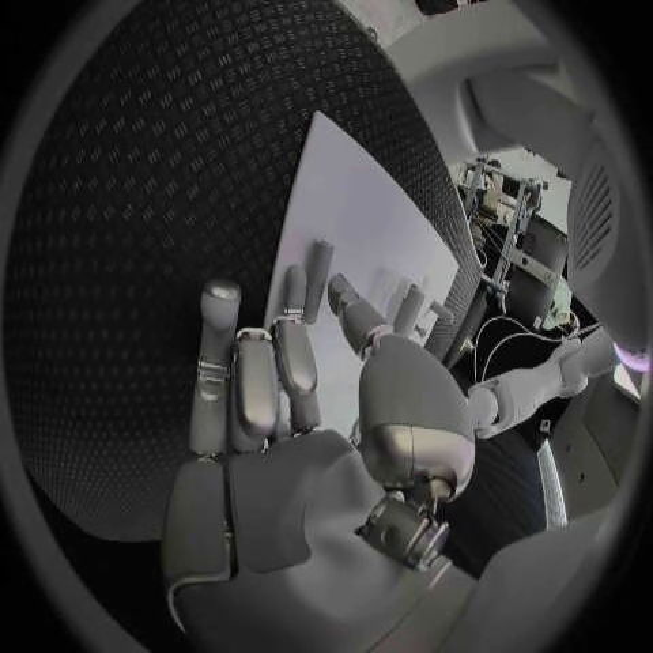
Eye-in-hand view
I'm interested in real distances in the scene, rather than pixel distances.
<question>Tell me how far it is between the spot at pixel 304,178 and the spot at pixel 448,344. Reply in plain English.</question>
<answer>Measured point to point, the spot at pixel 304,178 and the spot at pixel 448,344 are 28 inches apart.</answer>
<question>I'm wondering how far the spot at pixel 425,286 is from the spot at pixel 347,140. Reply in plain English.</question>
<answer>The direct distance between the spot at pixel 347,140 and the spot at pixel 425,286 works out to 8 inches.</answer>
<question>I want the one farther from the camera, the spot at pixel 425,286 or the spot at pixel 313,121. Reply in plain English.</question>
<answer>Given the spot at pixel 425,286 and the spot at pixel 313,121, the farther one from the lens is the spot at pixel 425,286.</answer>
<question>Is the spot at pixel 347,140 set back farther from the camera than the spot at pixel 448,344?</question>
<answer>No</answer>
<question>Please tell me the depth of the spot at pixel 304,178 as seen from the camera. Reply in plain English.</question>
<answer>From the lens, the spot at pixel 304,178 is about 4 inches away.</answer>
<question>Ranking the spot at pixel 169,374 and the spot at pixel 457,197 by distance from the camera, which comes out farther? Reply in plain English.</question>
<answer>Measured from the camera, the farther of the spot at pixel 169,374 and the spot at pixel 457,197 is the spot at pixel 457,197.</answer>
